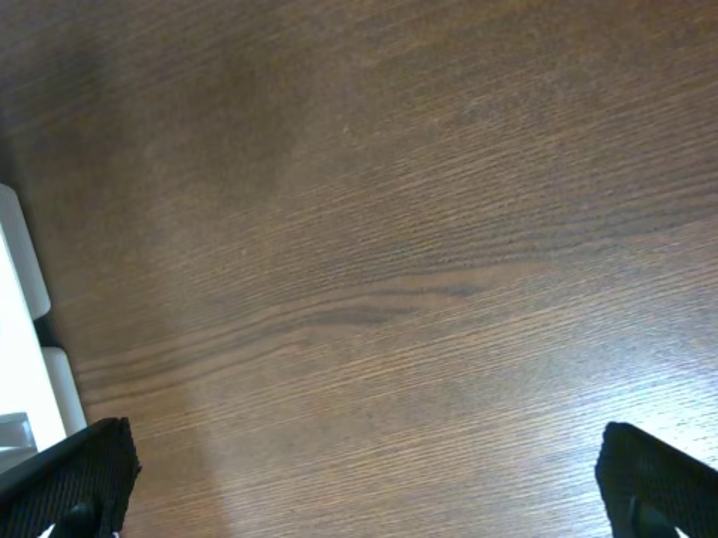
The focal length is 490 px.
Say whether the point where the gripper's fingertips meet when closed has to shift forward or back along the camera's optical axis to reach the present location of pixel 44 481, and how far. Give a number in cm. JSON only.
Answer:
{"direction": "back", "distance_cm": 2.5}

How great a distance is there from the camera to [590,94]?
0.813 feet

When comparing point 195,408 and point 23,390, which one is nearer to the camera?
point 23,390

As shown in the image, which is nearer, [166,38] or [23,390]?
[23,390]

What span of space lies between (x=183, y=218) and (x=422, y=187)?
0.14m

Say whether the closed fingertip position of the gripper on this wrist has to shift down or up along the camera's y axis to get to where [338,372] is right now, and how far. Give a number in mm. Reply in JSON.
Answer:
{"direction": "down", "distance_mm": 25}

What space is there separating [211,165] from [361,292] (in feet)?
0.37

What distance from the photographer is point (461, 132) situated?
0.26m

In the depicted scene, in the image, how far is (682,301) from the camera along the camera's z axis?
0.25 metres

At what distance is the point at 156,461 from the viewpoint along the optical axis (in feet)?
0.98

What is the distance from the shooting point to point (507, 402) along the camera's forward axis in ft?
0.87

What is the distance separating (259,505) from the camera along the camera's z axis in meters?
0.29

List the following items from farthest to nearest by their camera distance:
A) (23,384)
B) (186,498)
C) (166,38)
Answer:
(186,498) > (166,38) > (23,384)

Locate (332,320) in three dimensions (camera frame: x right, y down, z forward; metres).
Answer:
(-0.015, 0.029, 0.277)

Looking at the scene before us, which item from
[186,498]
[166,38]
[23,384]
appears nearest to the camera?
[23,384]

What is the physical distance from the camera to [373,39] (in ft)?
0.86

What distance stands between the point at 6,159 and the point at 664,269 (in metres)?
0.39

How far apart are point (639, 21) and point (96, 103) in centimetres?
30.3

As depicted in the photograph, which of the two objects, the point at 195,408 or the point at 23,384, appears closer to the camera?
the point at 23,384

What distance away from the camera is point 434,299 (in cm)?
26.8

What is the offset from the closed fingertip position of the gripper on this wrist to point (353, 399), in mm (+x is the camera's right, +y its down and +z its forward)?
(-3, 41, 184)

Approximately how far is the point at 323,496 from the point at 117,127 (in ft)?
0.82

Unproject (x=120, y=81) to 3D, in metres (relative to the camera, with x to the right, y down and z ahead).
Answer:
(-0.140, -0.111, 0.284)

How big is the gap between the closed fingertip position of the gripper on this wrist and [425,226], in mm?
183

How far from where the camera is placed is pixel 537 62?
25.0 centimetres

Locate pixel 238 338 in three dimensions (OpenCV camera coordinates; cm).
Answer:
(-7.1, 4.1, 28.6)

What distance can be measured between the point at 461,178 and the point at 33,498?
0.761 ft
